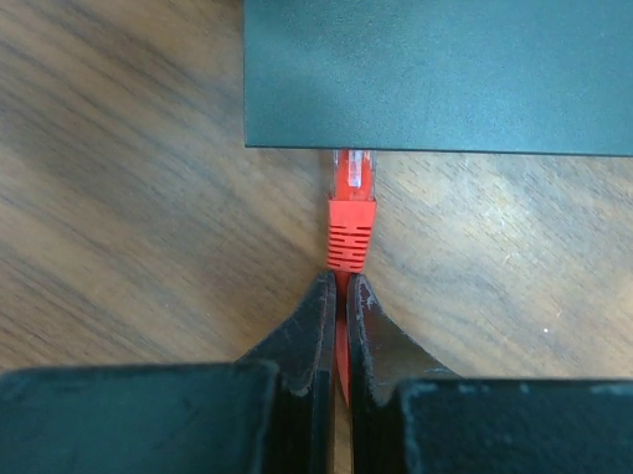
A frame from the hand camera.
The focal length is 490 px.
Input: From the camera, how far is the red plug near (x=350, y=217)?
Output: 14.5 centimeters
Input: how far away is point (x=212, y=6) from the red plug near (x=350, y=217)
Output: 7.1 centimeters
Input: Tell me the distance between point (x=55, y=68) and point (x=387, y=89).
Output: 9.4 centimeters
Input: Work out which of point (x=5, y=367) and point (x=588, y=144) is closer to the camera.
Output: point (x=588, y=144)
Input: Camera distance of point (x=212, y=6)?
Output: 13.7 centimeters
